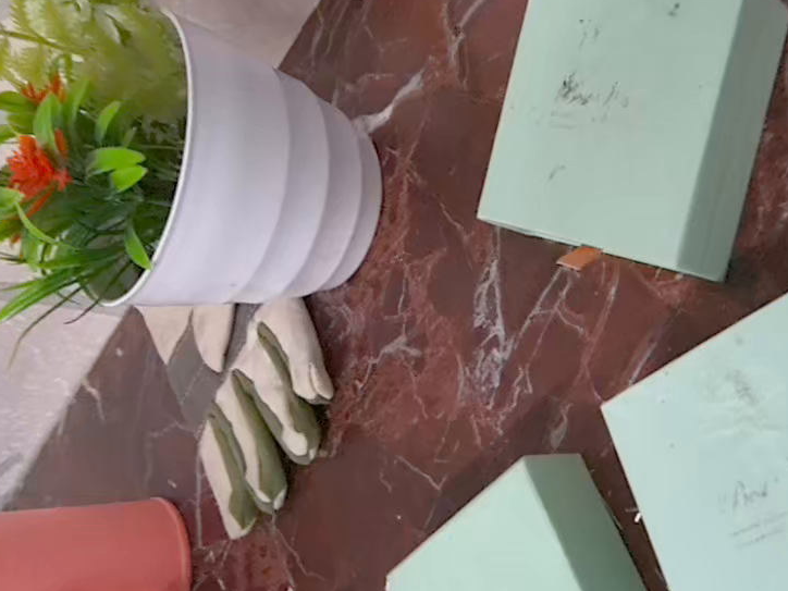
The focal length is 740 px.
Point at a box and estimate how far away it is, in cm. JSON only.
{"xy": [644, 69], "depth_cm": 25.0}
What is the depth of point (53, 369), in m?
0.673
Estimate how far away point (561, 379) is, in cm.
30.5
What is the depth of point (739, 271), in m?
0.257
